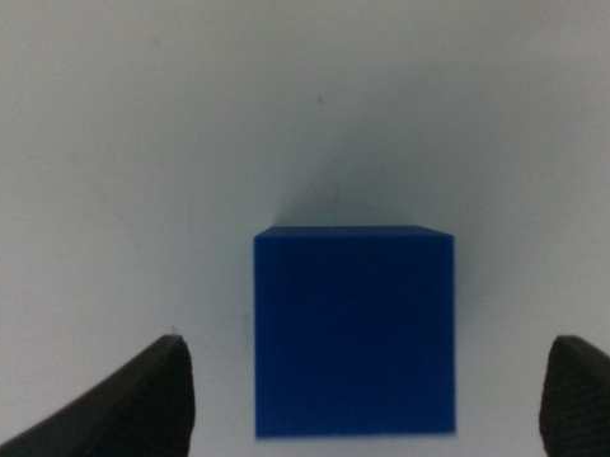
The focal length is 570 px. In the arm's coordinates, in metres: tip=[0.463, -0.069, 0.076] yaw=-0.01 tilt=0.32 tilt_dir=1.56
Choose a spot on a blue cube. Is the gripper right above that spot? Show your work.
Blue cube: pixel (355, 335)
Going straight down, the gripper lands at: (365, 359)
Error right in the picture ≈ -0.002 m
Error up in the picture ≈ 0.006 m
Picture right, in the arm's axes = (cos(yaw), sin(yaw)) = (cos(-0.01), sin(-0.01)) = (1.000, -0.010)
Picture up, in the arm's axes = (-sin(yaw), cos(yaw)) = (0.010, 1.000)
Move = error right · picture right + error up · picture up = -0.002 · (1.000, -0.010) + 0.006 · (0.010, 1.000) = (-0.002, 0.006) m
Goal = tip + move = (0.463, -0.069) + (-0.002, 0.006) = (0.461, -0.063) m
Length of the move = √((-0.002)² + 0.006²) = 0.006 m
Lined up (within 0.02 m)? 0.006 < 0.02, so yes
